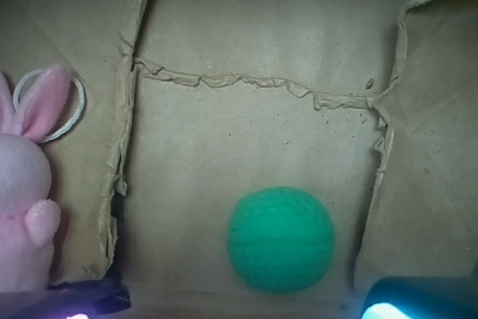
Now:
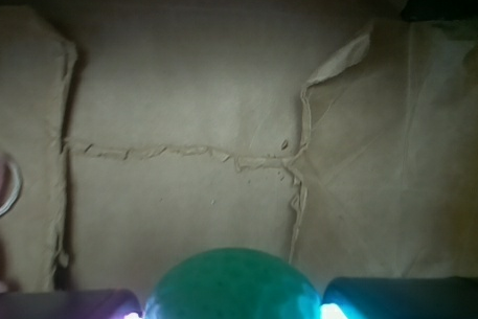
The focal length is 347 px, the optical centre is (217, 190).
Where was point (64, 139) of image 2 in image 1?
[135, 58]
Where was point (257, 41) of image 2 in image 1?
out of view
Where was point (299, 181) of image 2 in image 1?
[385, 123]
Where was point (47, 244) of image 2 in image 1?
[107, 166]
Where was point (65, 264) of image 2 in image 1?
[123, 192]
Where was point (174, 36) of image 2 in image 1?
out of view
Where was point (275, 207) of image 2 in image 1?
[354, 153]
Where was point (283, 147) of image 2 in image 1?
[368, 87]
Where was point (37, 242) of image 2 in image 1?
[95, 167]
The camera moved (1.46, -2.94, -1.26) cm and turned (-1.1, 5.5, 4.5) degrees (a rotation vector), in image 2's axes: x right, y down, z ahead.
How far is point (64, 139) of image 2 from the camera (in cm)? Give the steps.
Match in image 1: (135, 58)
Lens distortion: small
Without the rotation = (135, 58) rotated by (1.1, -5.5, -4.5) degrees = (87, 55)
Shift in y = 55 - 139 = -84 px
Pixels from centre = 55 - 190 = -135 px
Depth = (focal length * move down - pixels from centre * move ahead) / shift = (347 * (-2.94) - (-135) * (-1.26)) / (-84) = (-1020.18 - 170.1) / (-84) = -1190.28 / (-84) = 14.2 cm
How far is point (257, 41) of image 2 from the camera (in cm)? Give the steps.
Match in image 1: out of view, so can't triangulate
Depth by eye: about 14.5 cm
